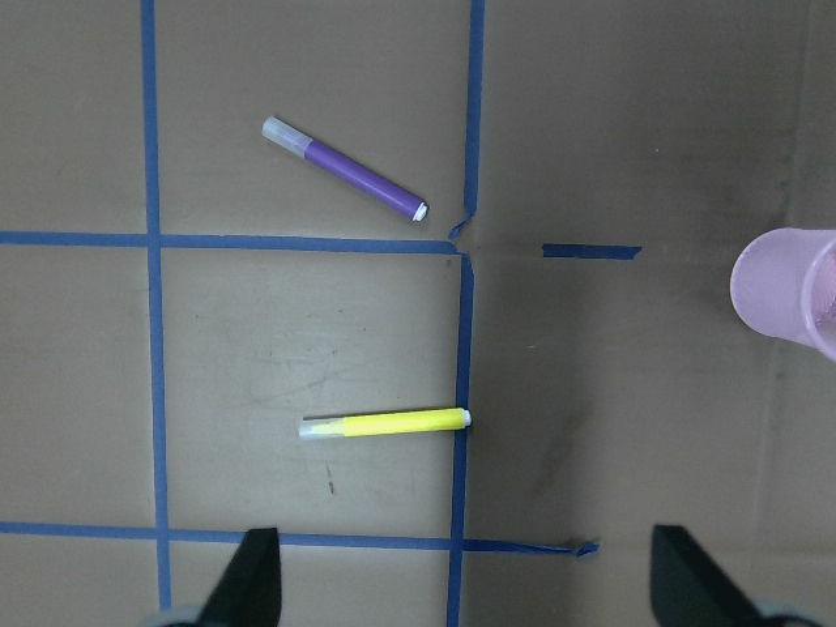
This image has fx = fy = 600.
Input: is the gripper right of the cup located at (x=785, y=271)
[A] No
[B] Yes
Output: A
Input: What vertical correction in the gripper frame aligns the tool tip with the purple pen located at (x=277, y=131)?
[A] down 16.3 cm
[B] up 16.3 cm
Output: B
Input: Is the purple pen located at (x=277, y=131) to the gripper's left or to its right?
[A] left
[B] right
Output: A
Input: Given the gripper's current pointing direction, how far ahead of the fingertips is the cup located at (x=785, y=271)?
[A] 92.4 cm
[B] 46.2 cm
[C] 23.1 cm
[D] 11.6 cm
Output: C
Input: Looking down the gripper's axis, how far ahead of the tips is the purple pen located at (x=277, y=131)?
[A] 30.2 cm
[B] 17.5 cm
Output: A
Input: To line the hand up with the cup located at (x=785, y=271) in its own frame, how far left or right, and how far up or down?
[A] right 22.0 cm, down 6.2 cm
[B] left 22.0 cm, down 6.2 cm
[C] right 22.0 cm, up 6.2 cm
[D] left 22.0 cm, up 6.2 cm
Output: C
